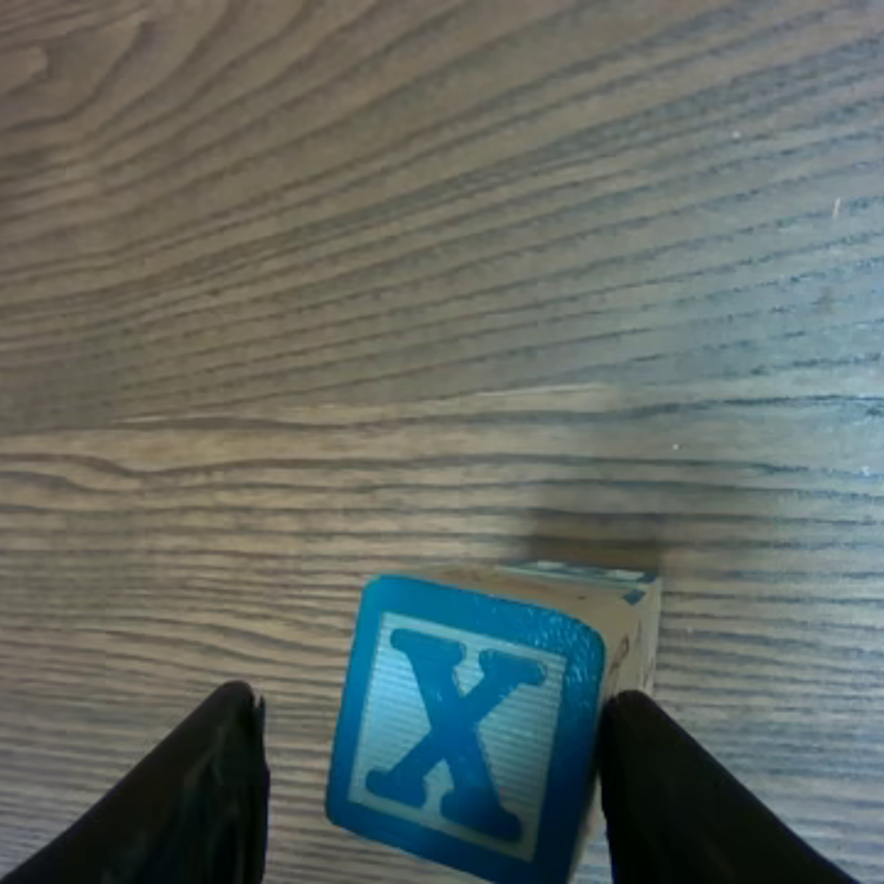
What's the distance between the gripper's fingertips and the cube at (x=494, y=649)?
14 mm
